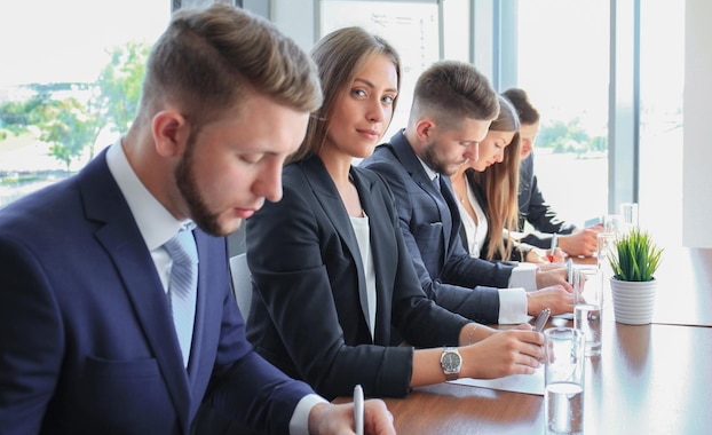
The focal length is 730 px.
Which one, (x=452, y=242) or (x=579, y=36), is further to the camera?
(x=579, y=36)

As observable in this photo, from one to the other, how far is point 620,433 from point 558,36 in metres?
4.30

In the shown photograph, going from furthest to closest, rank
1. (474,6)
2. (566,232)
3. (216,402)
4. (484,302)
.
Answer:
(474,6) > (566,232) > (484,302) > (216,402)

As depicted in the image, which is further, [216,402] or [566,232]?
[566,232]

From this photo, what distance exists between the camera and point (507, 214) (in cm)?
302

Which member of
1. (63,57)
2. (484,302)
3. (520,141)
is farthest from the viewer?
(520,141)

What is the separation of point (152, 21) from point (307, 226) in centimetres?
159

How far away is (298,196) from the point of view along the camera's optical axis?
61.5 inches

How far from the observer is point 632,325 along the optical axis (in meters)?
1.83

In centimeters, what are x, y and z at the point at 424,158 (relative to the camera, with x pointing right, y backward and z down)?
(23, -246, -20)

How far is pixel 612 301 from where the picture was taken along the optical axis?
6.27 feet

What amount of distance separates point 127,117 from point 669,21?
357cm

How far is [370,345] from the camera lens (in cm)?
153

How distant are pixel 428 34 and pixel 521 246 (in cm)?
172

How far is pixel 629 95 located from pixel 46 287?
14.8 ft

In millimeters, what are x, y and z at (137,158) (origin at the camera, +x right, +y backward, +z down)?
(-326, -1087, -88)

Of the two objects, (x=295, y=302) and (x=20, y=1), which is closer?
(x=295, y=302)

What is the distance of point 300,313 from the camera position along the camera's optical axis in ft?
4.77

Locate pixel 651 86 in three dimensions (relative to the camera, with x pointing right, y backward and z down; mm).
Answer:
(1941, -4759, -859)

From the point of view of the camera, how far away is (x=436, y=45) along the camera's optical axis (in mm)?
4226

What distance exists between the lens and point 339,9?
3992 mm

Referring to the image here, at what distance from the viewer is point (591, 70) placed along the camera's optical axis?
4.88m

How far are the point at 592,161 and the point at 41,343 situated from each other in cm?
456
